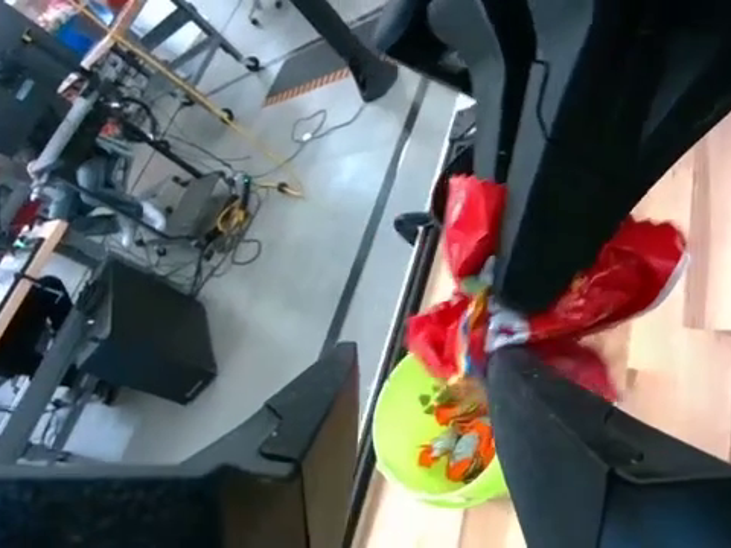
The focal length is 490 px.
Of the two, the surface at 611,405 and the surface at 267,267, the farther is the surface at 267,267.
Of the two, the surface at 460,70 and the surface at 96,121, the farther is the surface at 96,121.
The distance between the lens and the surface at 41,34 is 2.7 m.
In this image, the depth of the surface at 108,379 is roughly 2.2 m.
